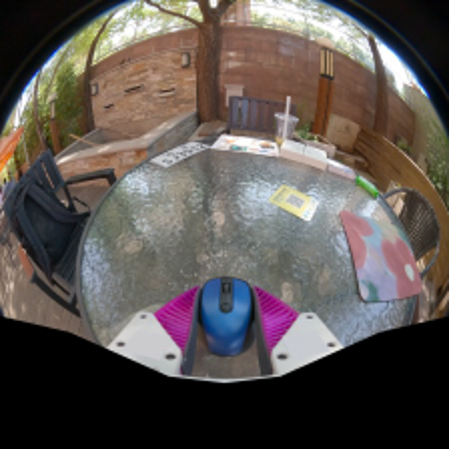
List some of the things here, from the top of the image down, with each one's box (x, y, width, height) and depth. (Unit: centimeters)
- black chair: [227, 96, 70, 38]; 103.8 cm
- clear plastic cup: [275, 112, 24, 34]; 50.5 cm
- green marker: [355, 174, 24, 24]; 37.9 cm
- yellow card: [271, 184, 48, 36]; 33.4 cm

